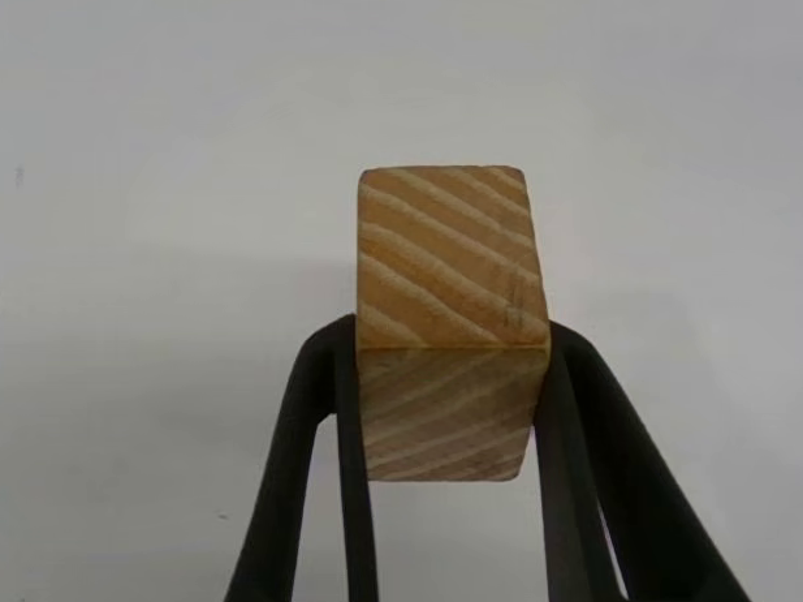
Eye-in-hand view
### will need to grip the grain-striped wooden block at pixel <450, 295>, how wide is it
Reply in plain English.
The physical width of the grain-striped wooden block at pixel <450, 295> comes out to 2.7 centimetres.

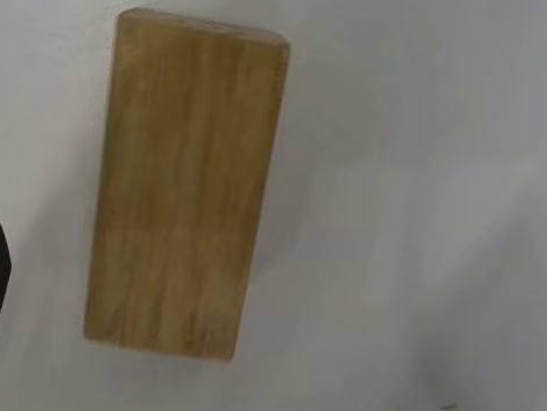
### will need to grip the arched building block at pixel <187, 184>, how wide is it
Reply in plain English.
The physical width of the arched building block at pixel <187, 184> comes out to 2.9 centimetres.

